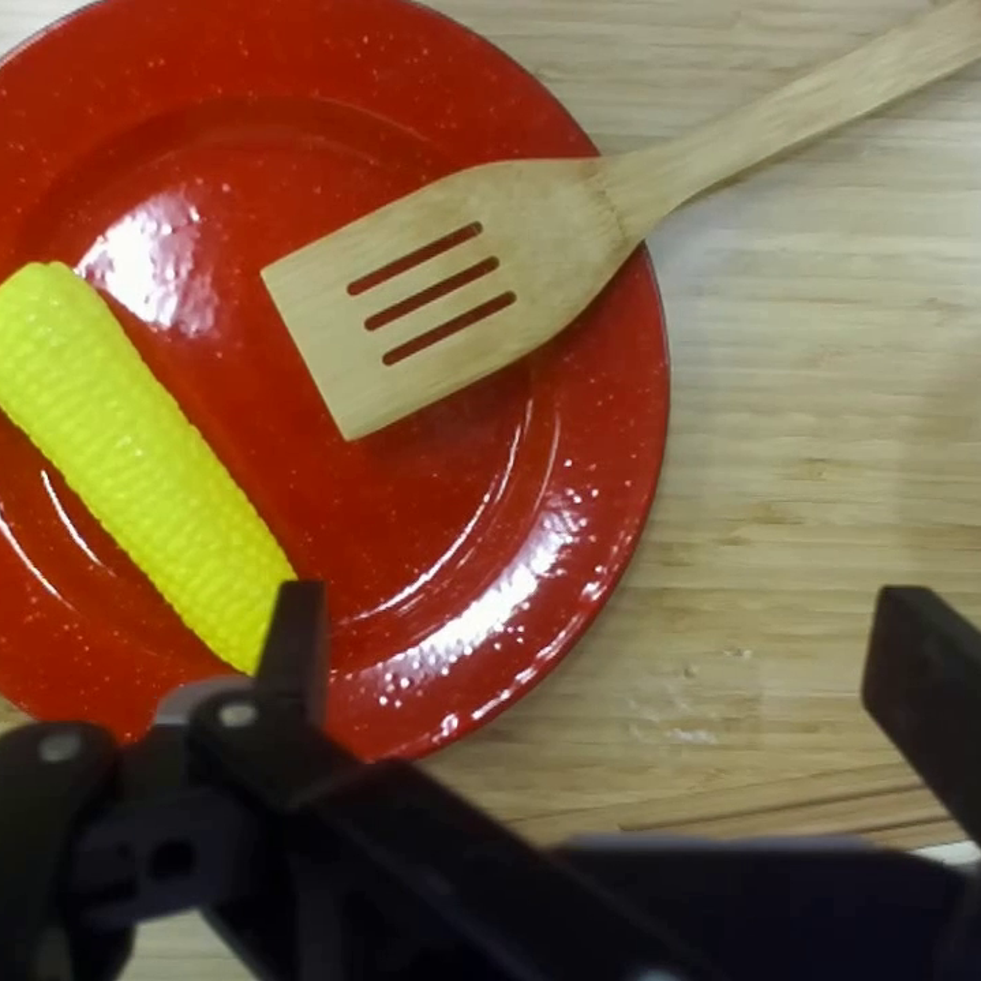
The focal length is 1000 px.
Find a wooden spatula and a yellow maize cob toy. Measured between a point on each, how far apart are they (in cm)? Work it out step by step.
Wooden spatula: at (446, 284), depth ≈ 30.4 cm
Yellow maize cob toy: at (57, 366), depth ≈ 28.8 cm
Gap across the image ≈ 11.6 cm
Depth gap = 30.4 - 28.8 = 1.6 cm
Distance = sqrt(gap across the image^2 + depth gap^2) = sqrt(11.6^2 + 1.6^2) = 11.7 cm
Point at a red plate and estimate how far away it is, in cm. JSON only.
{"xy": [179, 138], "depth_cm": 31.9}
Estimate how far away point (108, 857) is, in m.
0.107
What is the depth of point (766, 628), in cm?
34.8
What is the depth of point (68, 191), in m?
0.317
